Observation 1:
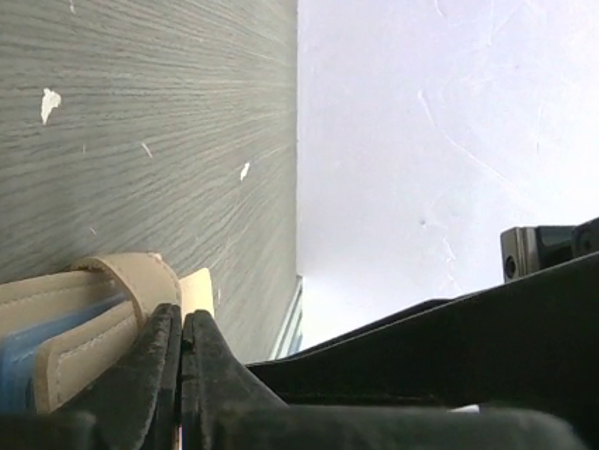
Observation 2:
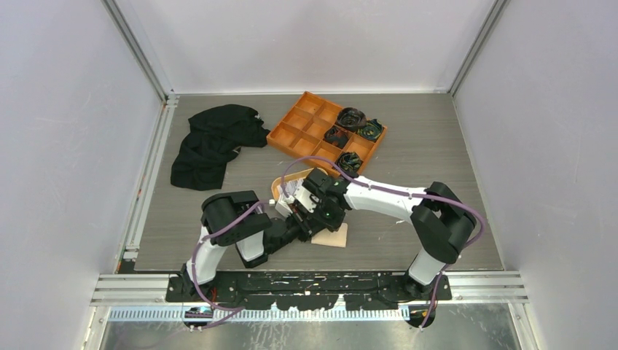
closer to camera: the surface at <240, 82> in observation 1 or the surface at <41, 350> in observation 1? surface at <41, 350> in observation 1
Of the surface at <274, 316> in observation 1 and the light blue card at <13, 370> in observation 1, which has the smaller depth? light blue card at <13, 370> in observation 1
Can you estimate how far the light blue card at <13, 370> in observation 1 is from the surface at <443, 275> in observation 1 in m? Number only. 0.617
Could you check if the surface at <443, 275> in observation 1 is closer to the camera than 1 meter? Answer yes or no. yes
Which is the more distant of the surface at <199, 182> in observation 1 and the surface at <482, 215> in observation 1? surface at <482, 215> in observation 1
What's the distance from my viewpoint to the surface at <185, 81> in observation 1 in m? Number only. 0.214
